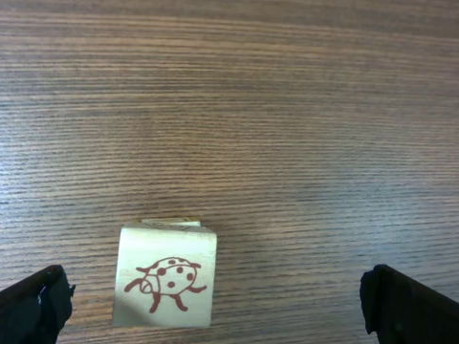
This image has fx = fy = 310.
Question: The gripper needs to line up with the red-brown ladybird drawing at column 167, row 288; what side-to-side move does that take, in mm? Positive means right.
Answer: -15

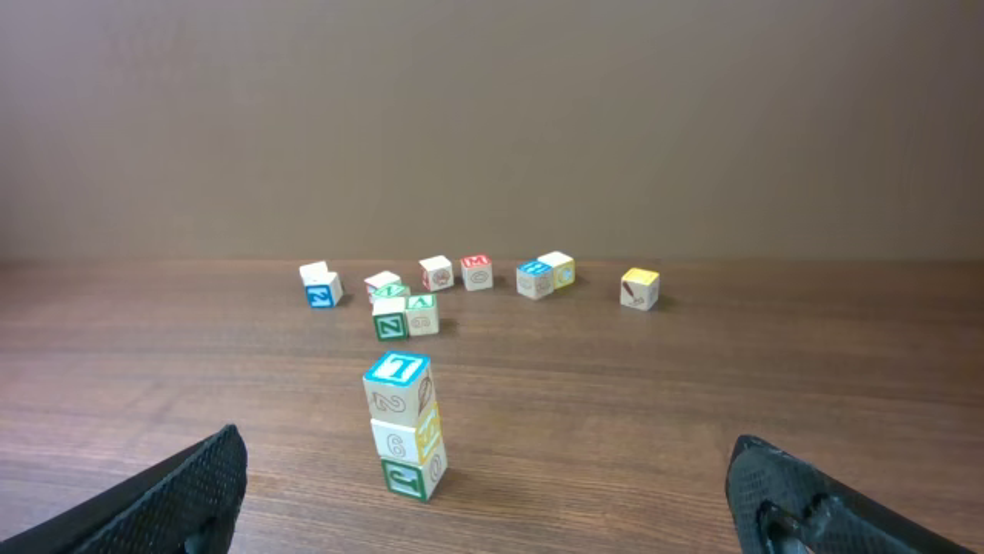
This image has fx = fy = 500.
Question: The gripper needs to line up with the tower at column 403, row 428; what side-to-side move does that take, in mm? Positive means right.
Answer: -49

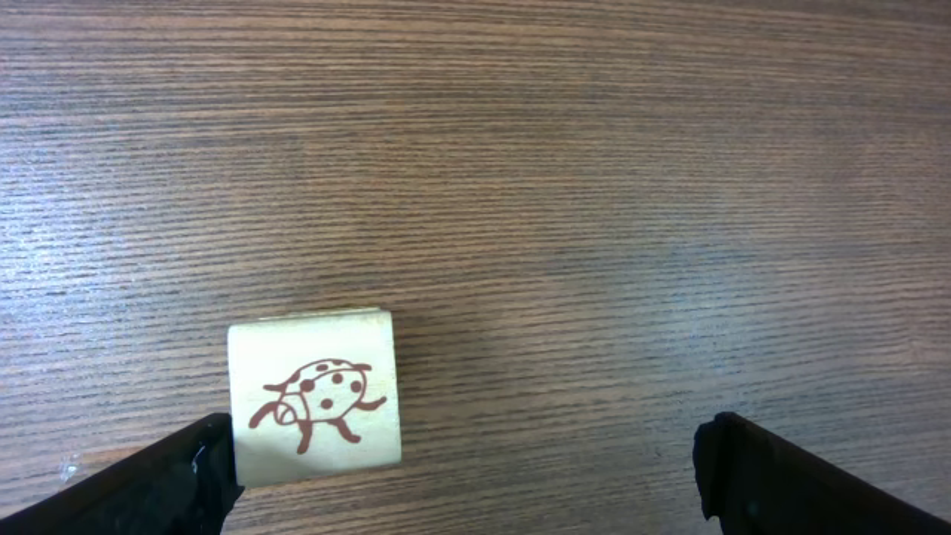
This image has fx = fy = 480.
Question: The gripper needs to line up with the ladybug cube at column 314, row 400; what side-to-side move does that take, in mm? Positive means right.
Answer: -30

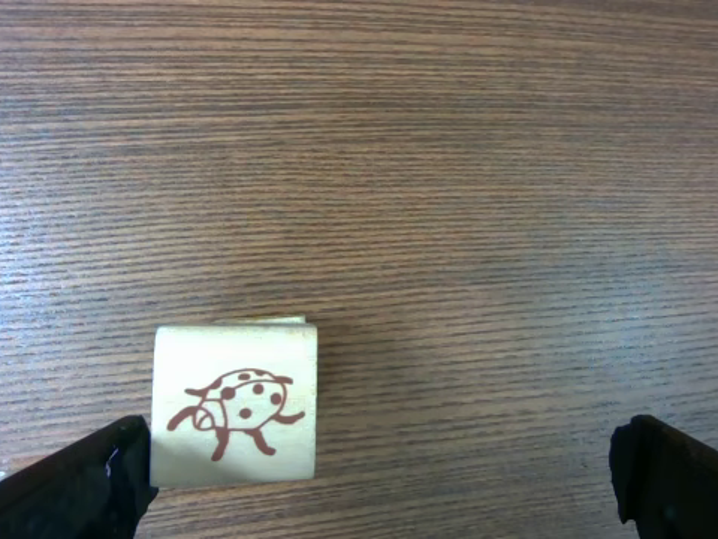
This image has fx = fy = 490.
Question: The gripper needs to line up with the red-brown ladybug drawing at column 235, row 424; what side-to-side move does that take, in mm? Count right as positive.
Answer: -29

